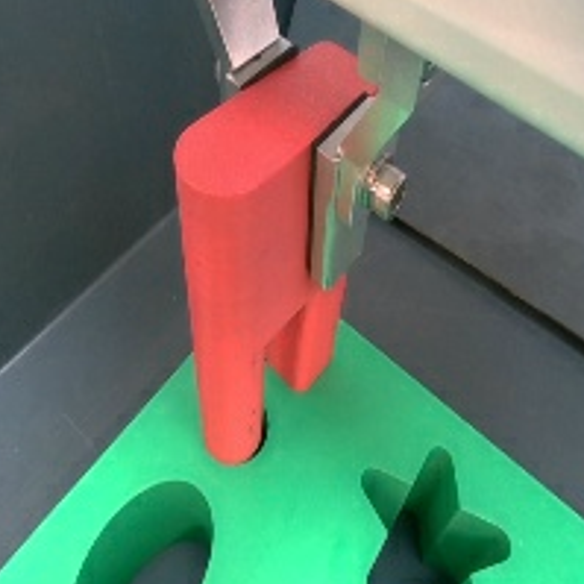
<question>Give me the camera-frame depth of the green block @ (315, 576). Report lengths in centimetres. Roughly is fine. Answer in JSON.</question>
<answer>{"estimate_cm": 16}</answer>
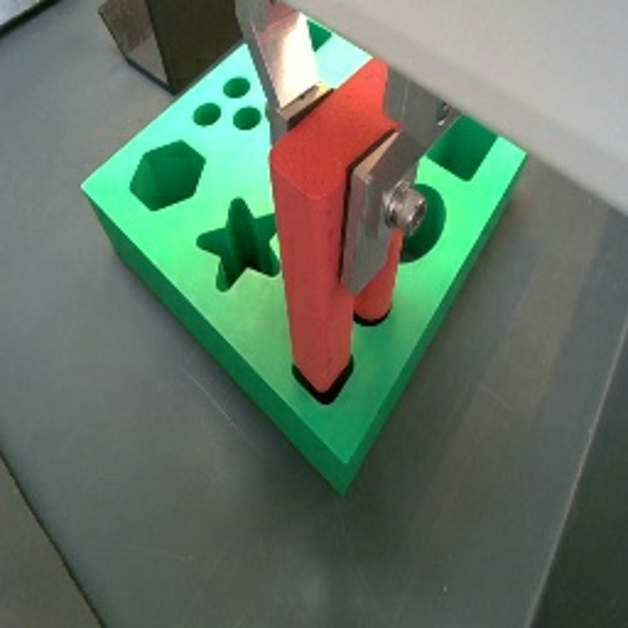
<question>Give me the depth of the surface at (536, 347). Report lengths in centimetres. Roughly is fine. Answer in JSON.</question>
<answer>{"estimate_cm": 26}</answer>
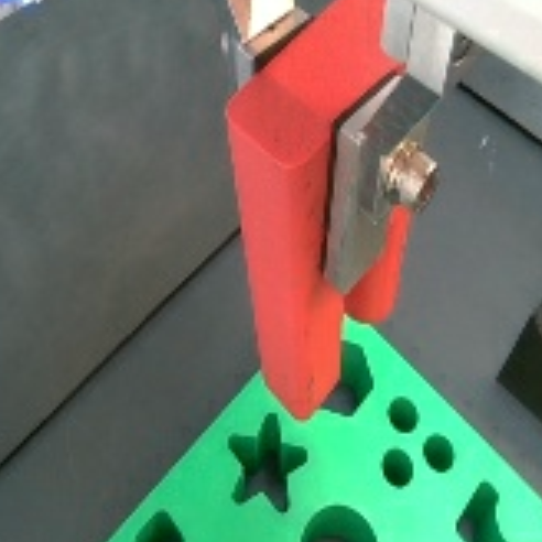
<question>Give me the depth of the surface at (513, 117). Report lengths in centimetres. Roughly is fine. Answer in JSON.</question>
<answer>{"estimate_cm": 60}</answer>
